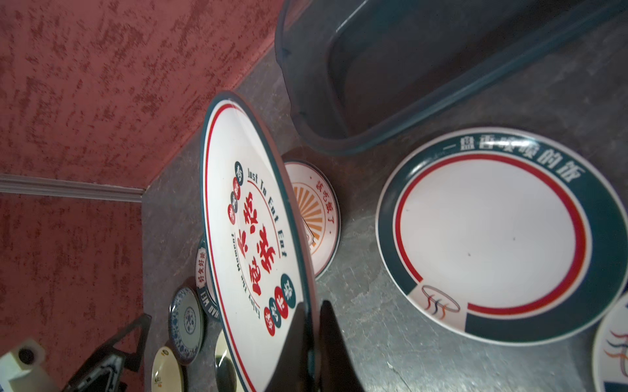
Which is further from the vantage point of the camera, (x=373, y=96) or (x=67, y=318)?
(x=67, y=318)

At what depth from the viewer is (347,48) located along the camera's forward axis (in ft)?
1.081

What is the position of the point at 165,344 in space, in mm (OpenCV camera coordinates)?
(-369, 369, 562)

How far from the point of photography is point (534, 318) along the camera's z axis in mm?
181

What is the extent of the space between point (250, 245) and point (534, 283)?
9.41 inches

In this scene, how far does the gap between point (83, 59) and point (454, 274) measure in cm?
65.5

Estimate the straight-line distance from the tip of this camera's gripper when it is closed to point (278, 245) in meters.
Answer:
0.040

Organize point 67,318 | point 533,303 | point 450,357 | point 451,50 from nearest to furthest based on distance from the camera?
point 533,303, point 450,357, point 451,50, point 67,318

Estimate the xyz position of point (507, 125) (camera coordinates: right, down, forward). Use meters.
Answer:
(0.192, -0.060, 0.213)

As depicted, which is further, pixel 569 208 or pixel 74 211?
pixel 74 211

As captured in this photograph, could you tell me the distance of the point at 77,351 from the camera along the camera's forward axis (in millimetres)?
575

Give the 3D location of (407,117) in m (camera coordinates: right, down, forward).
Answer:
(0.083, -0.058, 0.187)

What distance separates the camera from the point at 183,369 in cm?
50.1

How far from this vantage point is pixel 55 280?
594 mm

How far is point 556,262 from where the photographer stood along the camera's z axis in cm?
18.0

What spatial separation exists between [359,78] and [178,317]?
62.0 cm

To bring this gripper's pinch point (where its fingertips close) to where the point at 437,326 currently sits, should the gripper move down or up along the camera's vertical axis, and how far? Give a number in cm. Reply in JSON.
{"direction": "down", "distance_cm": 8.3}

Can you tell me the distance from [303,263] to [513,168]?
0.229 m

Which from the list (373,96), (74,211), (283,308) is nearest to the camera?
(283,308)

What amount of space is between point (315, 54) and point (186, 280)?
1.805 ft

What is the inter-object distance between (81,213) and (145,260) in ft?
0.785

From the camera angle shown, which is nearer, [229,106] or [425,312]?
[229,106]

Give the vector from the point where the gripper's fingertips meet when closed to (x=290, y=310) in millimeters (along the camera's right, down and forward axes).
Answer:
(-9, 10, 23)

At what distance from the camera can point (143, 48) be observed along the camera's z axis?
40.8cm

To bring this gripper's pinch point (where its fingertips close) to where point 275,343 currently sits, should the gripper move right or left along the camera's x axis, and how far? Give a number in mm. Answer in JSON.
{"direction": "left", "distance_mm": 20}

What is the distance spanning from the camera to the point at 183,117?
580 millimetres

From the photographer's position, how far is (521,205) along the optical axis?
7.72 inches
